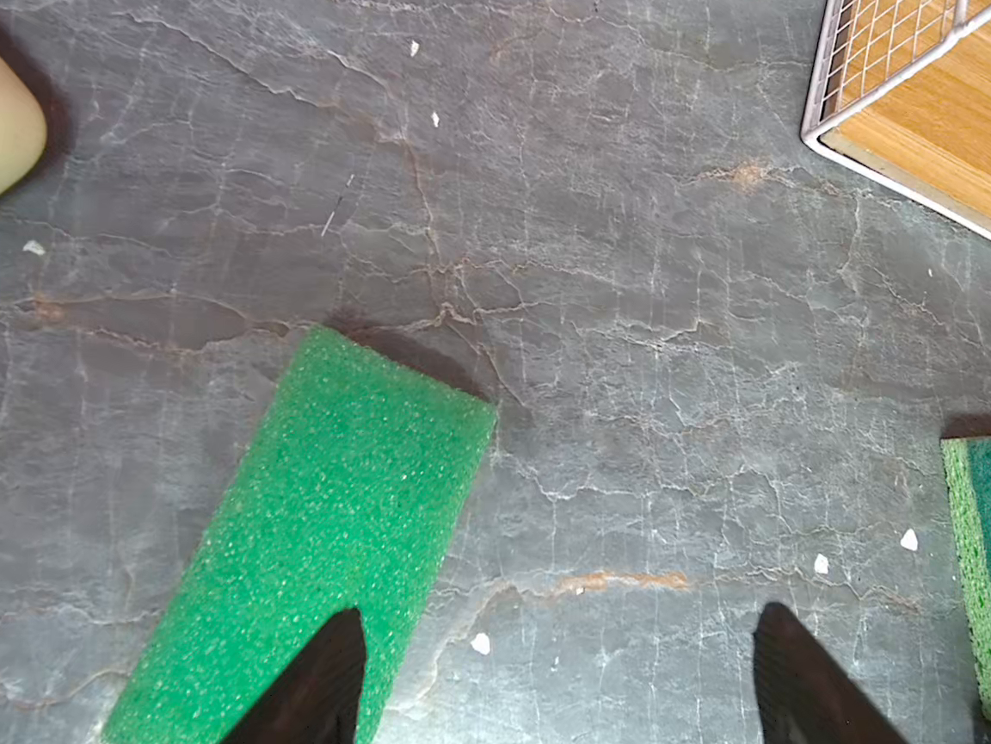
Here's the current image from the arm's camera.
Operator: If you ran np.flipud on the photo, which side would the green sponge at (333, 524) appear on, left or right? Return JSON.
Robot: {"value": "left"}
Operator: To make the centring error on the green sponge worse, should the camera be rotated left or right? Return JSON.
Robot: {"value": "right"}
